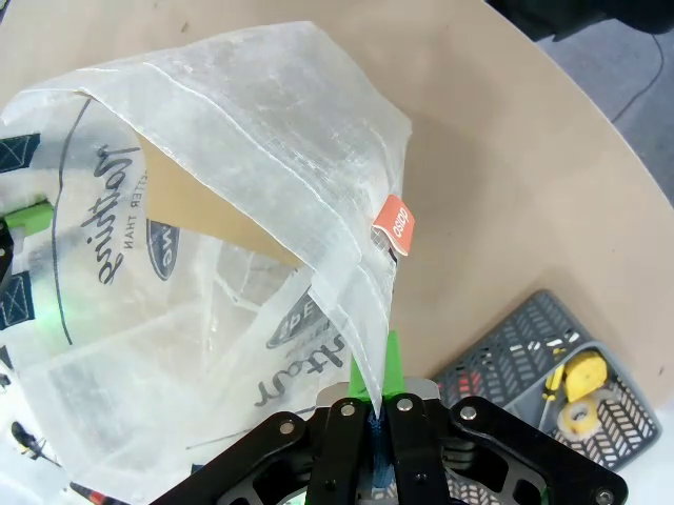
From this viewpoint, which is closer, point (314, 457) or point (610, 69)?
point (314, 457)

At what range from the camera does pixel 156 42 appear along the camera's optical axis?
24.3cm

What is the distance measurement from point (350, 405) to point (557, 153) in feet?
1.111

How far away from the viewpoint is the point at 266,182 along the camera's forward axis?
0.351 ft

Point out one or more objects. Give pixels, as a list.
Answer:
- basket (496,362)

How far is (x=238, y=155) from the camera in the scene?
0.342 ft

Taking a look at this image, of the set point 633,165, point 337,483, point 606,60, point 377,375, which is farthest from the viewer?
point 606,60

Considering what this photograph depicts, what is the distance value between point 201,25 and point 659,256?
0.501 metres

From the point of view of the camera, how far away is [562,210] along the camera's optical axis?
13.22 inches

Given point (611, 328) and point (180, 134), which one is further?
point (611, 328)

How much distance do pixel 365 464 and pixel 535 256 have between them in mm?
341

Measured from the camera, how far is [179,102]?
0.332 feet

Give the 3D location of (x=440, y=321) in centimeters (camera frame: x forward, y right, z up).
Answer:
(40.4, 12.0, -6.3)

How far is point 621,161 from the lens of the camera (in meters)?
0.302

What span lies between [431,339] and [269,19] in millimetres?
351

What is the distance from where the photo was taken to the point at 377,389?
0.351 feet

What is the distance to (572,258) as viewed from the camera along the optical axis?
0.348 meters

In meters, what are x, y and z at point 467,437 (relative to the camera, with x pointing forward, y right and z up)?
(0.087, 0.035, -0.044)
